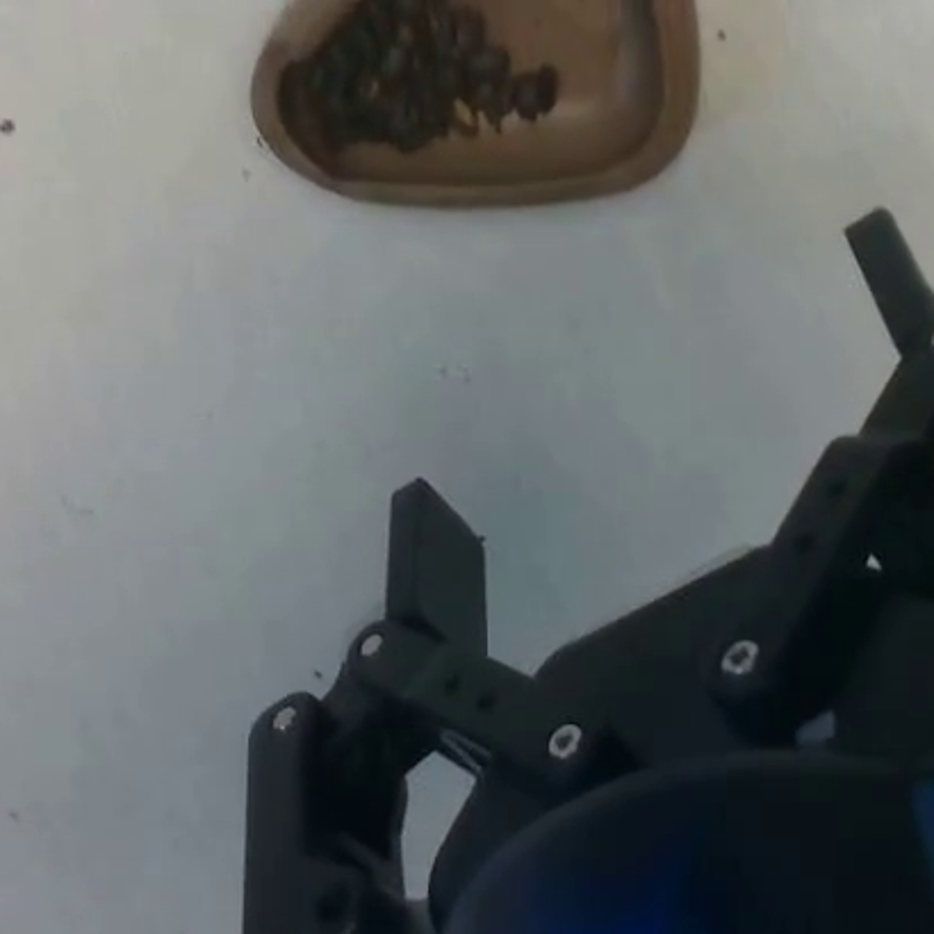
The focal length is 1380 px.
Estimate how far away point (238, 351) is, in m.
0.36
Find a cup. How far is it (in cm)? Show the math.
Location: (632, 115)
Edge pixels: (251, 103), (695, 103)
Span in the image = 695 − 251 = 444 px
Real span ≈ 9.5 cm
Depth = focal length × real span ÷ span in the image = 1380 × 9.5 ÷ 444 = 29.5 cm
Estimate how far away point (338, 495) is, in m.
0.39
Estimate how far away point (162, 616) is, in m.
0.42
